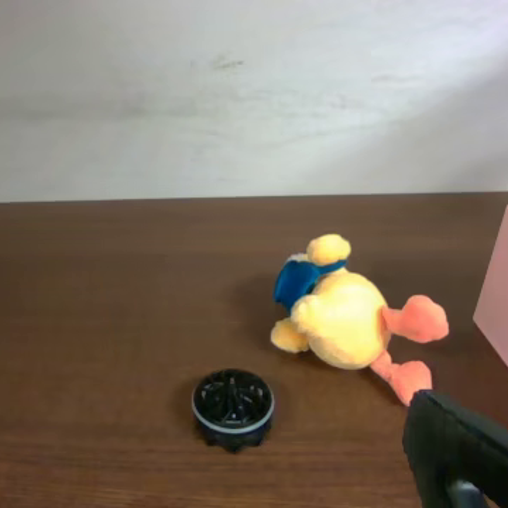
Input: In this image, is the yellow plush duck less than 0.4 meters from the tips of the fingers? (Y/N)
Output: Y
